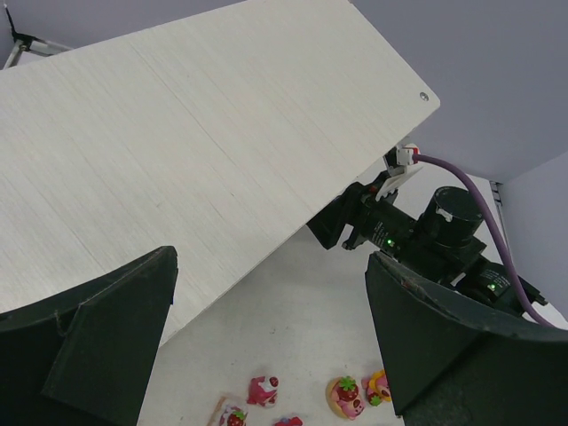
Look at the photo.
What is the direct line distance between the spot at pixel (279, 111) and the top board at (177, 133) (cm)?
8.9cm
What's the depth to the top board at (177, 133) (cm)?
24.7cm
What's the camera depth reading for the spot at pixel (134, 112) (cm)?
24.0cm
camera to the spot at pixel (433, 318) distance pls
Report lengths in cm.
8.3cm
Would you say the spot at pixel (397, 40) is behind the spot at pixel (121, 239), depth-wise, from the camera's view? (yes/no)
Yes
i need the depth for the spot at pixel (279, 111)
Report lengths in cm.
29.2cm
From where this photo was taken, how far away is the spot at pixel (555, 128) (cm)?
77.9cm
